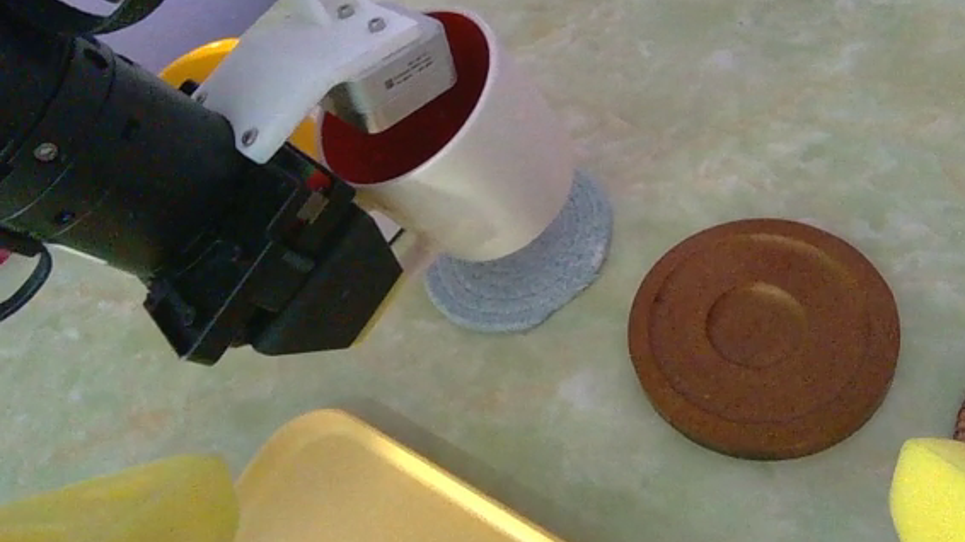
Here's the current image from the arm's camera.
Prompt: Which object has the smaller distance to the gripper's fingertips, the grey coaster at column 531, row 278 or the brown coaster at column 764, row 334?
Response: the brown coaster

Prompt: Hey, quick one: is the cup or the tray at column 392, row 508 farther from the gripper's fingertips?
Response: the tray

